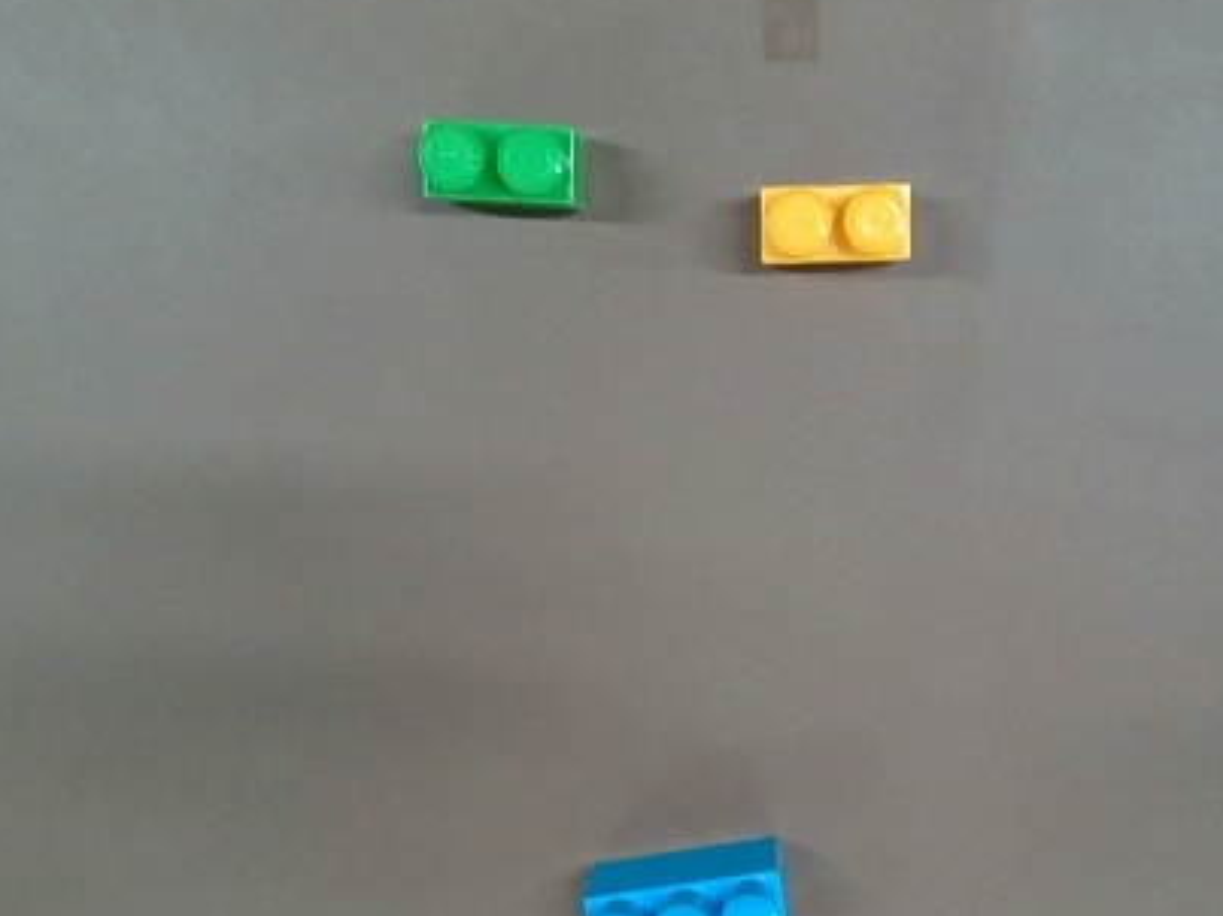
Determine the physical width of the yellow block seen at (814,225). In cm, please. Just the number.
3.1

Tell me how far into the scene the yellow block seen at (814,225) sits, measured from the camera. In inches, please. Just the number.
18.7

